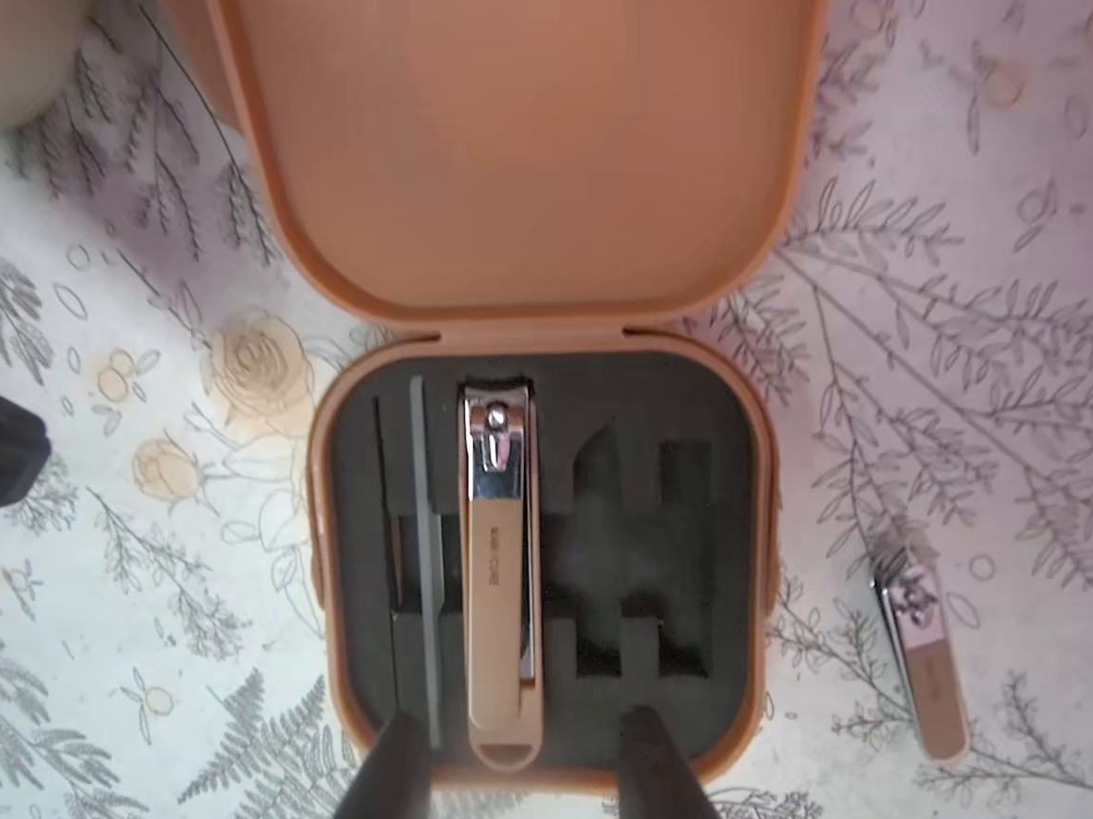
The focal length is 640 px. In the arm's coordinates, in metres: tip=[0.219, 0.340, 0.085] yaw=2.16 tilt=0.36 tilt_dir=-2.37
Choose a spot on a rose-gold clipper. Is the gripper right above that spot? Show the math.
Rose-gold clipper: at (501, 575)
Where the gripper would land: (541, 588)
Gap right in the image: about -0.010 m
Gap up in the image: about 0.003 m
Image right, in the arm's axes = (cos(yaw), sin(yaw)) = (cos(2.16), sin(2.16)) = (-0.556, 0.831)
Image up, in the arm's axes = (-sin(yaw), cos(yaw)) = (-0.831, -0.556)
Move = gap right * image right + gap up * image up = -0.010 * (-0.556, 0.831) + 0.003 * (-0.831, -0.556) = (0.003, -0.010) m
New position = tip + move = (0.219, 0.340) + (0.003, -0.010) = (0.222, 0.330) m
Distance to move = sqrt(0.003^2 + (-0.010)^2) = 0.010 m
Lined up (within 0.02 m)? 0.010 < 0.02, so yes
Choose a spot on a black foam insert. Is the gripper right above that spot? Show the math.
Black foam insert: at (645, 442)
Where the gripper would land: (541, 588)
Gap right in the image: about 0.024 m
Gap up in the image: about 0.034 m
Image right, in the arm's axes = (cos(yaw), sin(yaw)) = (cos(2.16), sin(2.16)) = (-0.556, 0.831)
Image up, in the arm's axes = (-sin(yaw), cos(yaw)) = (-0.831, -0.556)
Move = gap right * image right + gap up * image up = 0.024 * (-0.556, 0.831) + 0.034 * (-0.831, -0.556) = (-0.042, 0.001) m
New position = tip + move = (0.219, 0.340) + (-0.042, 0.001) = (0.177, 0.341) m
Distance to move = sqrt((-0.042)^2 + 0.001^2) = 0.042 m
Lined up (within 0.02 m)? 0.042 >= 0.02, so no
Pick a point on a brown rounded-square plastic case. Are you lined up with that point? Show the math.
Brown rounded-square plastic case: at (520, 35)
Where the gripper would land: (541, 588)
Gap right in the image: about -0.004 m
Gap up in the image: about 0.111 m
Image right, in the arm's axes = (cos(yaw), sin(yaw)) = (cos(2.16), sin(2.16)) = (-0.556, 0.831)
Image up, in the arm's axes = (-sin(yaw), cos(yaw)) = (-0.831, -0.556)
Move = gap right * image right + gap up * image up = -0.004 * (-0.556, 0.831) + 0.111 * (-0.831, -0.556) = (-0.090, -0.065) m
New position = tip + move = (0.219, 0.340) + (-0.090, -0.065) = (0.129, 0.275) m
Distance to move = sqrt((-0.090)^2 + (-0.065)^2) = 0.111 m
Lined up (within 0.02 m)? 0.111 >= 0.02, so no
